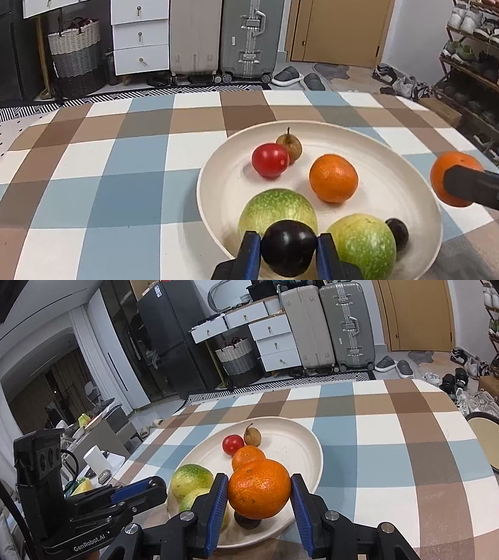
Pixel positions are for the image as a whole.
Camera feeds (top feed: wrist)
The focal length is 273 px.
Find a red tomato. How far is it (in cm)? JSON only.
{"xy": [270, 159], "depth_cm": 22.7}
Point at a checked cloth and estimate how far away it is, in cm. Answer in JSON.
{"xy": [119, 203], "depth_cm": 19.5}
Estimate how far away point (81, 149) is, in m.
0.239
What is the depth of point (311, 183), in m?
0.217
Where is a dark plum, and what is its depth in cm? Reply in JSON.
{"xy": [289, 258], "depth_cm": 11.4}
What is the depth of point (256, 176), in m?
0.240
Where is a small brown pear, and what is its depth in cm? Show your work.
Position in the image: (289, 145)
Opposite edges: (283, 134), (298, 158)
Size in the image = sqrt((298 - 283)^2 + (158 - 134)^2) = 28 px
Real size: about 2.6 cm
Depth = focal length * real size / size in the image = 273 * 2.6 / 28 = 25.4 cm
